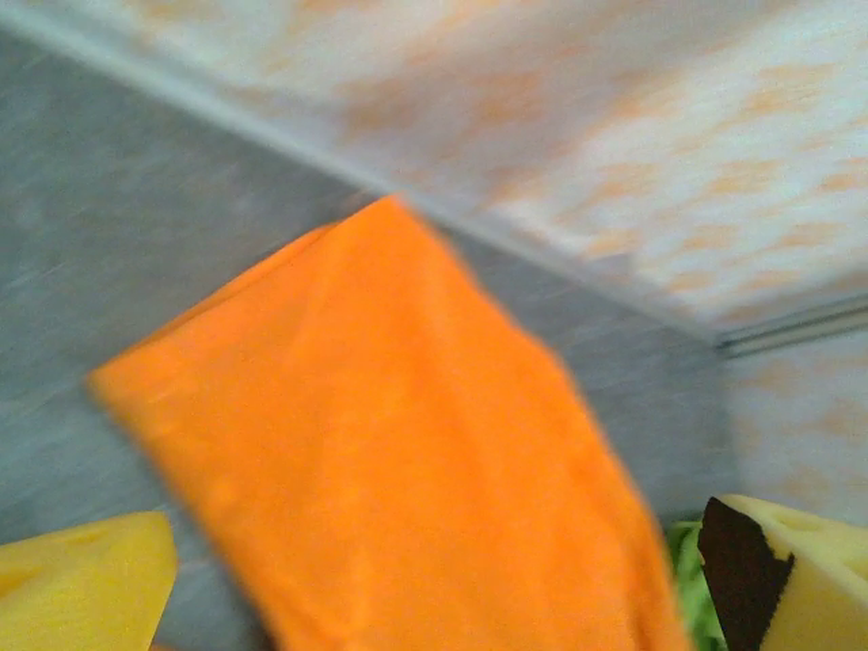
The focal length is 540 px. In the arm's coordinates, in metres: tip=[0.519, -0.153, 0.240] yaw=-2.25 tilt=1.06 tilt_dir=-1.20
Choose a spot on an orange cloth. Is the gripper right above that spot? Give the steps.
Orange cloth: at (393, 464)
Going straight down, the gripper lands at: (148, 544)
Offset right in the picture ≈ 0.131 m
Offset up in the picture ≈ 0.046 m
Picture right, in the arm's axes = (cos(yaw), sin(yaw)) = (cos(-2.25), sin(-2.25)) = (-0.628, -0.778)
Picture up, in the arm's axes = (-sin(yaw), cos(yaw)) = (0.778, -0.628)
Move = offset right × picture right + offset up × picture up = 0.131 × (-0.628, -0.778) + 0.046 × (0.778, -0.628) = (-0.046, -0.131) m
Goal = tip + move = (0.519, -0.153) + (-0.046, -0.131) = (0.473, -0.284) m
Distance to move = √((-0.046)² + (-0.131)²) = 0.139 m
Lined up (within 0.02 m)? 0.139 ≥ 0.02, so no
